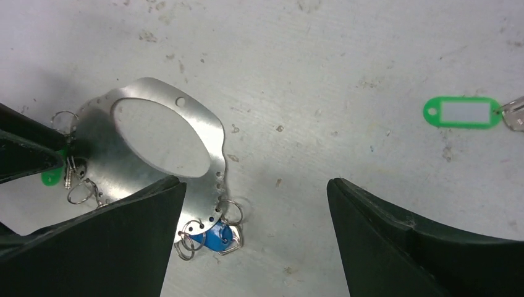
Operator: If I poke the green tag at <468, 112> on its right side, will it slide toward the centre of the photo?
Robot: yes
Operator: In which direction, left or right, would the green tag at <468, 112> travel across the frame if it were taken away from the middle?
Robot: right
